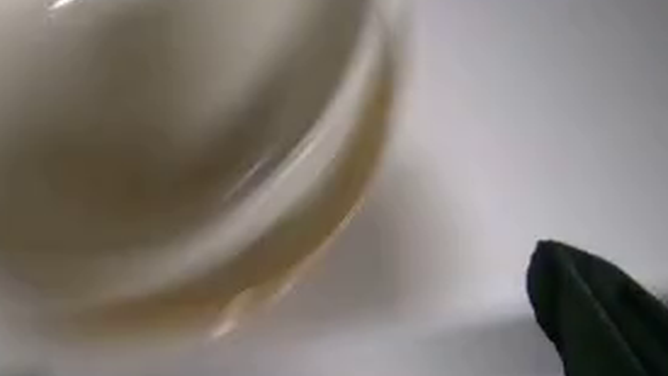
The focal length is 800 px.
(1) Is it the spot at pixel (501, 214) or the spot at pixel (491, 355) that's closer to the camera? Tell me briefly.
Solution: The spot at pixel (501, 214) is closer.
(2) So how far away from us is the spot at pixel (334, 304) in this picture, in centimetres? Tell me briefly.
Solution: Somewhere near 22.1 cm.
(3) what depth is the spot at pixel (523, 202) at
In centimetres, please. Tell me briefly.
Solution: I'd say 22.1 cm.
